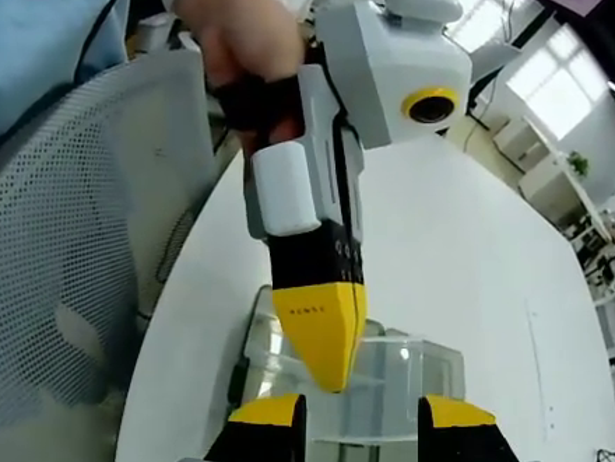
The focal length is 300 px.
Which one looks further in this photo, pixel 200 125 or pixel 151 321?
pixel 200 125

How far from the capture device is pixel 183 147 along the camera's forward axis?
0.277m

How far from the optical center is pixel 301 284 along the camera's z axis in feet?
0.344

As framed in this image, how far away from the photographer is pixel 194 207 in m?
0.319

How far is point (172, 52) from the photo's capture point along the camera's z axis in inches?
8.06

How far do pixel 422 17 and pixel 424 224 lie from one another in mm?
383

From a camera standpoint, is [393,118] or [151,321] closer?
[393,118]

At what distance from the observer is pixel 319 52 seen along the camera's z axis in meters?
0.114

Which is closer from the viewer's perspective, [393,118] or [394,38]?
[394,38]

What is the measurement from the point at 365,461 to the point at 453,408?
0.514 feet

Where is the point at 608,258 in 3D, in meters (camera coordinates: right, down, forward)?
(3.693, 0.205, 2.227)

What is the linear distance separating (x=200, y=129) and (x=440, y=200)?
0.433 meters

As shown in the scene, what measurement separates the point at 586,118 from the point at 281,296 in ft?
19.182

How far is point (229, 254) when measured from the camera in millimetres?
289

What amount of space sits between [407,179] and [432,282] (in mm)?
209

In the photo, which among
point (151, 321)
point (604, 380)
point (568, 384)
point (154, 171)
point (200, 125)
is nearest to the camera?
point (151, 321)

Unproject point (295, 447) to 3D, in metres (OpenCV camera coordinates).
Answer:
(-0.006, 0.062, 0.069)

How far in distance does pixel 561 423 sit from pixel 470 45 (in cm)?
473.0

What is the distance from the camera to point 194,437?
0.581 feet

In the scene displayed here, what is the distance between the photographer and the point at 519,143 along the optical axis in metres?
3.581

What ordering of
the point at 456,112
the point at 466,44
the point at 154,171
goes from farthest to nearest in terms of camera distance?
1. the point at 466,44
2. the point at 154,171
3. the point at 456,112

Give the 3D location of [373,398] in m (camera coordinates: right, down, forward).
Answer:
(0.051, 0.139, 0.214)

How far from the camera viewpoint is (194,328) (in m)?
0.233
